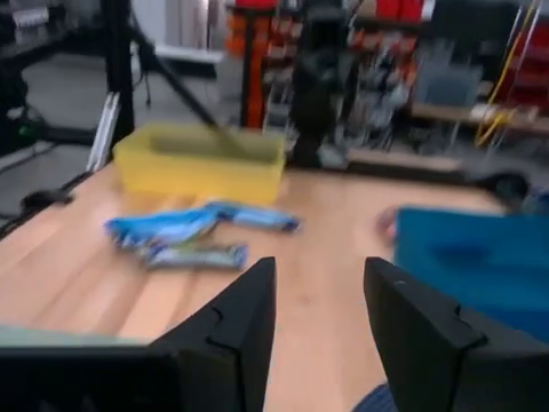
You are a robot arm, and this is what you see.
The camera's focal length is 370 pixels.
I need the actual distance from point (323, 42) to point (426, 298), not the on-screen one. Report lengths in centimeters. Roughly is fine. 51
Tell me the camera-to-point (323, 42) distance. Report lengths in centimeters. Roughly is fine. 52
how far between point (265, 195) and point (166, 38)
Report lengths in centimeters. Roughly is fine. 495
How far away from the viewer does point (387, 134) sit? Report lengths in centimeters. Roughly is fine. 231
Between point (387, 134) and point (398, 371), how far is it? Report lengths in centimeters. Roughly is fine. 238
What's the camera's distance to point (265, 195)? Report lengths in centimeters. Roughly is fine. 58
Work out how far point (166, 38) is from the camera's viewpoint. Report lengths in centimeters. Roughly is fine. 482
